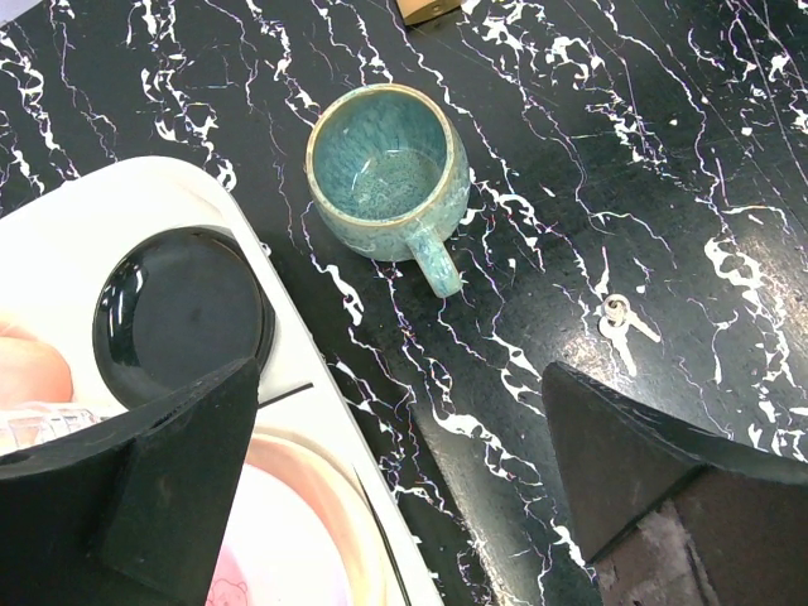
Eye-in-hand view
fingertip distance (the black dish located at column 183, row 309) ... 0.29 m.
